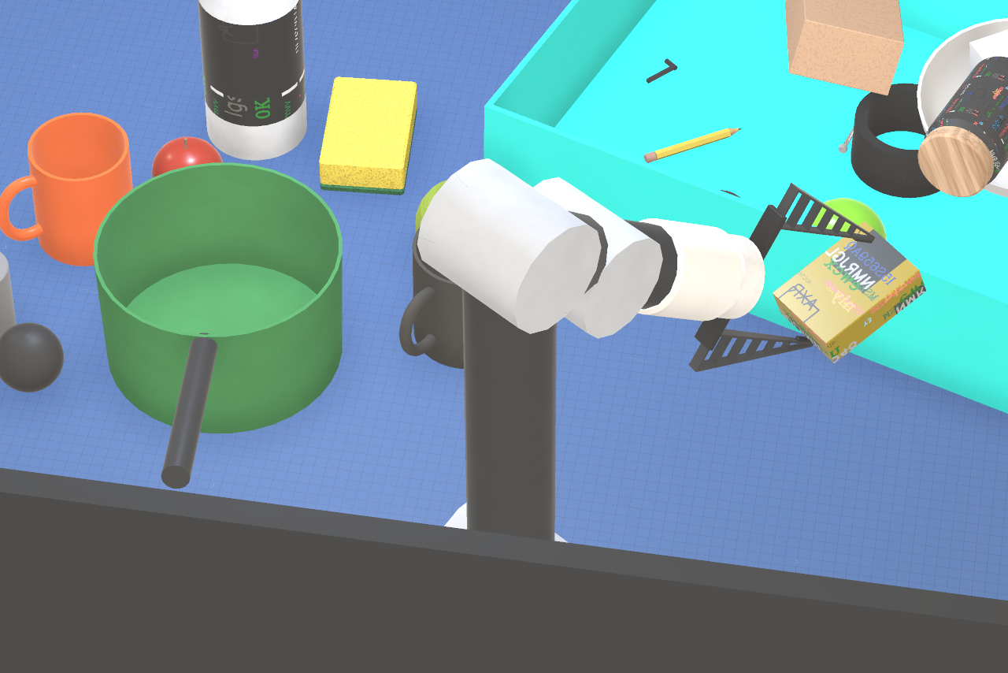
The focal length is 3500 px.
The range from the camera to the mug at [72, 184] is 2.89 m.
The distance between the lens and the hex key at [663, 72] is 3.12 m.
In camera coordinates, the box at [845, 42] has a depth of 3.01 m.
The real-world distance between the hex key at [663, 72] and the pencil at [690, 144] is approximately 0.10 m.
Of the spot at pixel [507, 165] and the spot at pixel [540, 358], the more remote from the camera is the spot at pixel [507, 165].
